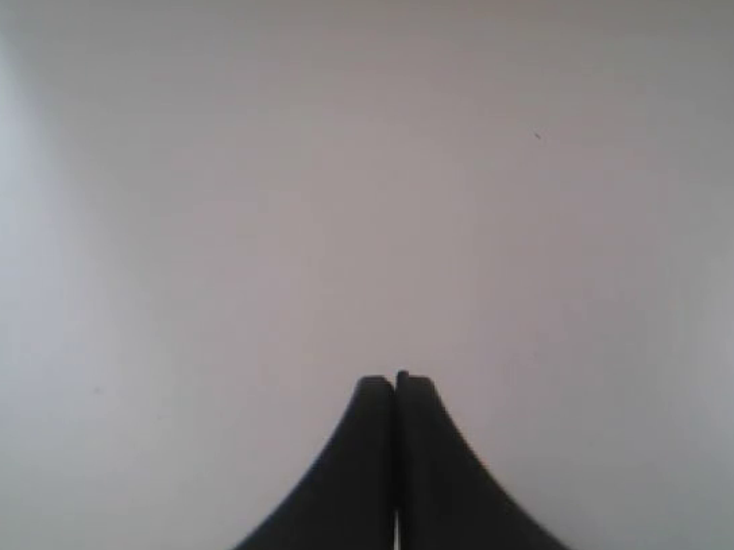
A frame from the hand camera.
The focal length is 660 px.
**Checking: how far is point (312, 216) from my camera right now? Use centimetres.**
36.0 centimetres

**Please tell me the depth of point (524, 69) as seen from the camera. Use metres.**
0.466 metres

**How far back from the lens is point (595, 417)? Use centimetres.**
26.2 centimetres

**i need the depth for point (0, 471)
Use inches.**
10.1 inches

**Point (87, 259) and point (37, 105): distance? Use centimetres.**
17.6 centimetres

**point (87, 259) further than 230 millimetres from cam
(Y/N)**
Y

